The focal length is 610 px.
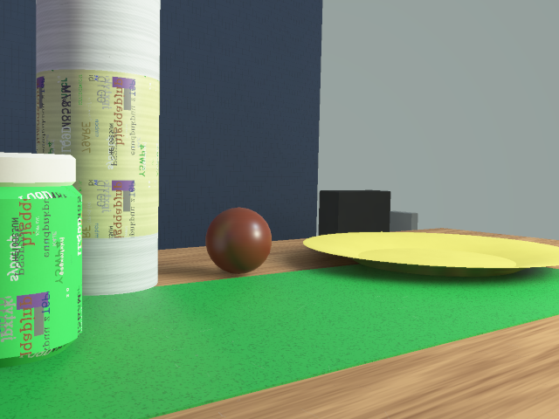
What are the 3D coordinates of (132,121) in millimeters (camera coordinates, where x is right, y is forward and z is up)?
(-104, 431, 62)

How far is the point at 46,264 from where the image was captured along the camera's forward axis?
277 mm

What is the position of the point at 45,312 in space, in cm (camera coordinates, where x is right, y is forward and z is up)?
(-10.6, 27.8, -4.7)

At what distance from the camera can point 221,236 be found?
0.501m

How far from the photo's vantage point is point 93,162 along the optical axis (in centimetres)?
42.0

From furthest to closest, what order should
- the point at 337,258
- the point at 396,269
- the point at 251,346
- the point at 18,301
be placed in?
1. the point at 337,258
2. the point at 396,269
3. the point at 251,346
4. the point at 18,301

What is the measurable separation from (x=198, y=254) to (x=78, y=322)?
1.121 feet

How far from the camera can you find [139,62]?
433 millimetres

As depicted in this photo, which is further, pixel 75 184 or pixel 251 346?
pixel 75 184

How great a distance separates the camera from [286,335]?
0.336m

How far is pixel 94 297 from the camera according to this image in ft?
1.382

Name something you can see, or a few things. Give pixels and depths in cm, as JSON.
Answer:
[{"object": "plate", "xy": [437, 252], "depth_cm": 66.2}, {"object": "ball", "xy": [238, 240], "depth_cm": 49.7}]

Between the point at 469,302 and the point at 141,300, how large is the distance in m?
0.228

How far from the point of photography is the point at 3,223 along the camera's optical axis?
0.264 m

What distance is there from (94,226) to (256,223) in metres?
0.137

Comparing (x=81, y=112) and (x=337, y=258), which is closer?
(x=81, y=112)

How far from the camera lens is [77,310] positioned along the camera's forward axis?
11.83 inches
